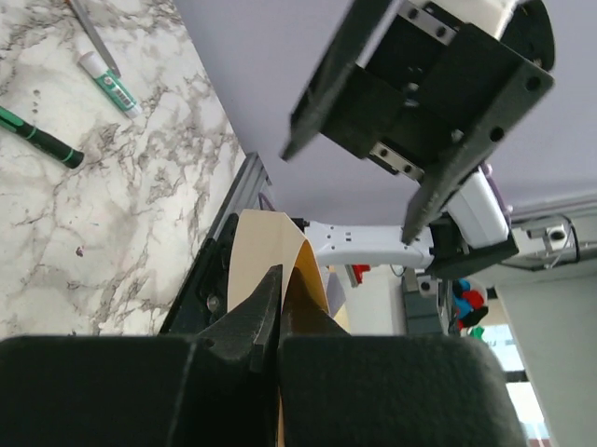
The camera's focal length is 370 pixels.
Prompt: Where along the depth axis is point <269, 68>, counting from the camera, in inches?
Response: 27.4 in

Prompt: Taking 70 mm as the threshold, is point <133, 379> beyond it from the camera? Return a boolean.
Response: False

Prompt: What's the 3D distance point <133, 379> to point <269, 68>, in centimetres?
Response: 73.9 cm

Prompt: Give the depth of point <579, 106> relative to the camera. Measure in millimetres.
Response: 669 mm

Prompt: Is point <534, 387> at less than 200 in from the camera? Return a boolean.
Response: True

